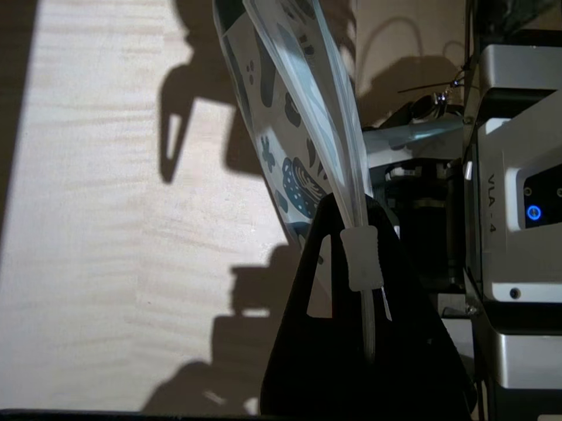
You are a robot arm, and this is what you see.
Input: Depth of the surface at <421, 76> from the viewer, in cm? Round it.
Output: 107 centimeters
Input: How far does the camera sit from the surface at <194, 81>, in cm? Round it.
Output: 25 centimeters
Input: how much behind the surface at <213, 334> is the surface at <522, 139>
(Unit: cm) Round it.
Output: 10 centimeters
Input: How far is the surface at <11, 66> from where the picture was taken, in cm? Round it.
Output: 25 centimeters
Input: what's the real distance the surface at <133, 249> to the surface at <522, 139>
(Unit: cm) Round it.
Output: 33 centimeters
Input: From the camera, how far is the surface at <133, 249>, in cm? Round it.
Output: 23 centimeters
